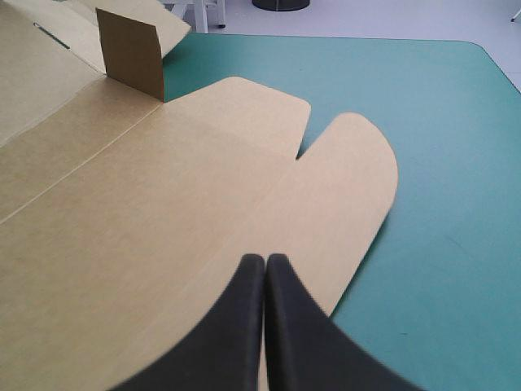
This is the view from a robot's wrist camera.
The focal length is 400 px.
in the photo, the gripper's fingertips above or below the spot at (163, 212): below
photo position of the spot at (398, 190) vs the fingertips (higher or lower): higher
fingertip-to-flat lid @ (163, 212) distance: 25 centimeters
